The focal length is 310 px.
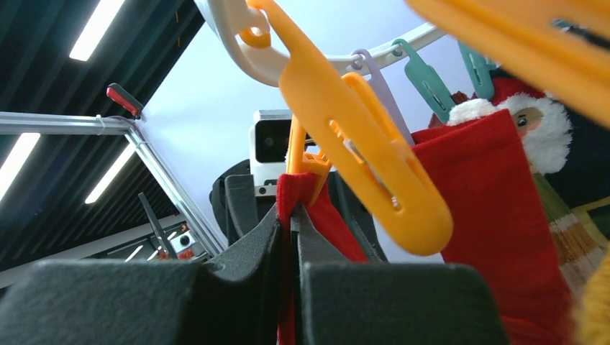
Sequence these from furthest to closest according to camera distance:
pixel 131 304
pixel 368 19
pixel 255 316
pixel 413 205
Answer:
pixel 368 19, pixel 413 205, pixel 255 316, pixel 131 304

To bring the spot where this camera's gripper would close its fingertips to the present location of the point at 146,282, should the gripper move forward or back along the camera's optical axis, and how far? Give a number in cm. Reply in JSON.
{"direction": "back", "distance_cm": 11.6}

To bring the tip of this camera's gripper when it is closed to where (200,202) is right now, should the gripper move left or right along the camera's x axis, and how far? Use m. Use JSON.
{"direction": "left", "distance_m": 0.255}

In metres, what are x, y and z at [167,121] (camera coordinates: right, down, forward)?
(-0.347, -0.128, 0.792)

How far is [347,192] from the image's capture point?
0.241 metres

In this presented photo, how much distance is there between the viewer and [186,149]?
2.568 feet

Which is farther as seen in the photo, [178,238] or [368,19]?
[178,238]

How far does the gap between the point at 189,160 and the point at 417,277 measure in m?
0.808

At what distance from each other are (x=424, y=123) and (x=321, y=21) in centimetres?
28.8

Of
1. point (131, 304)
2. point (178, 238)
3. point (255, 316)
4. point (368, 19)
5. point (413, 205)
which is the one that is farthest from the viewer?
point (178, 238)

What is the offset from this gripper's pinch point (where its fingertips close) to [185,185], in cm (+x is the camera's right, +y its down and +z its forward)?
(-29.6, 1.8, 65.2)

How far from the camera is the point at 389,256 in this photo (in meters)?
0.634

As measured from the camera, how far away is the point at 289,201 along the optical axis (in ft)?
0.430

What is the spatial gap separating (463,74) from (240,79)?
17.81 inches

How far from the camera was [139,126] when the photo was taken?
0.830 m

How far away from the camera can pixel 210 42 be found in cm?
70.8

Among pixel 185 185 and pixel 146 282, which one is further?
pixel 185 185

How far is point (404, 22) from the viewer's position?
1.865 ft

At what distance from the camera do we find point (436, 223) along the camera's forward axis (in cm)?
10.0

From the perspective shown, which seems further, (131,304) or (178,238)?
(178,238)

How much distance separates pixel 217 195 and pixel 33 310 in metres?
0.320

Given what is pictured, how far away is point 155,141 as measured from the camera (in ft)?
2.684

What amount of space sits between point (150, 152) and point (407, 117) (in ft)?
2.100

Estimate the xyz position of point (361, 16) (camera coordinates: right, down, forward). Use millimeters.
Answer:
(114, -295, 590)

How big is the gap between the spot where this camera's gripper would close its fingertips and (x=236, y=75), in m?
0.613

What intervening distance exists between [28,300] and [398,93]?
2.049 feet

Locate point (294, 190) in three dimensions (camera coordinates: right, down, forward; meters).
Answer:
(-0.003, 0.009, 0.133)
